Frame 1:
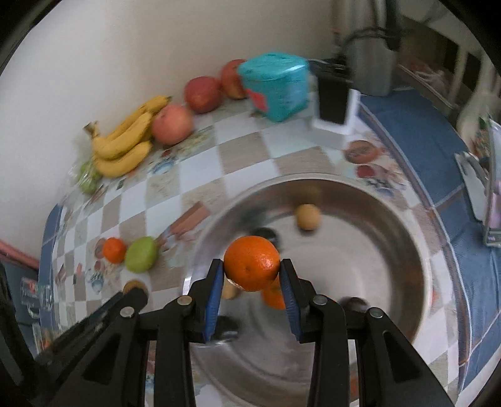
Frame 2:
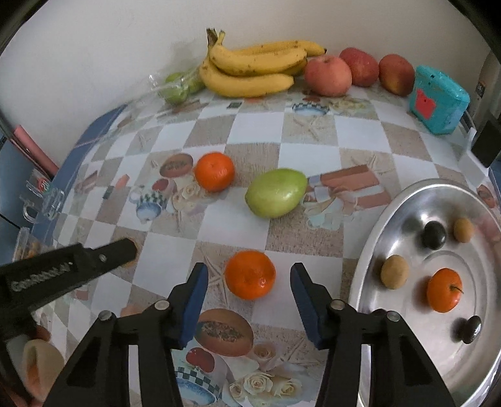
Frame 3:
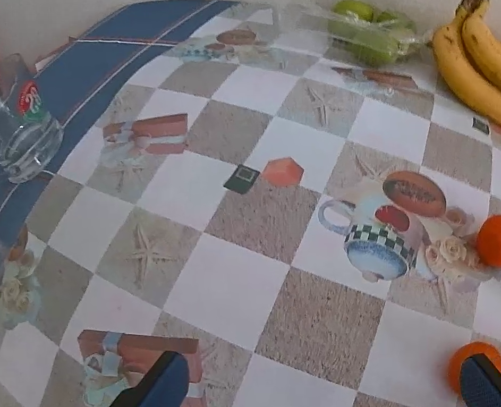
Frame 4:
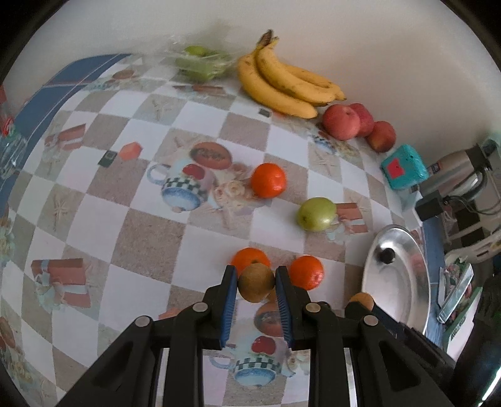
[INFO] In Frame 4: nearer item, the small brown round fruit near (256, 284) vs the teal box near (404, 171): The small brown round fruit
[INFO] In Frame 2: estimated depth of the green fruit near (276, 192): 0.153 m
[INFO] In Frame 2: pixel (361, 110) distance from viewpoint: 0.227 m
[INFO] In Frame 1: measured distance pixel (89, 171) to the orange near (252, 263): 0.435 m
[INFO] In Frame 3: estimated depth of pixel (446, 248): 0.205 m
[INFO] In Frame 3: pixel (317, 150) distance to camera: 0.263 m
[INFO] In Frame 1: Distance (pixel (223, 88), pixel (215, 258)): 0.296 m
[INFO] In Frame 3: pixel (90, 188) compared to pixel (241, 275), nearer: Pixel (241, 275)
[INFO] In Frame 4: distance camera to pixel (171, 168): 0.202 m
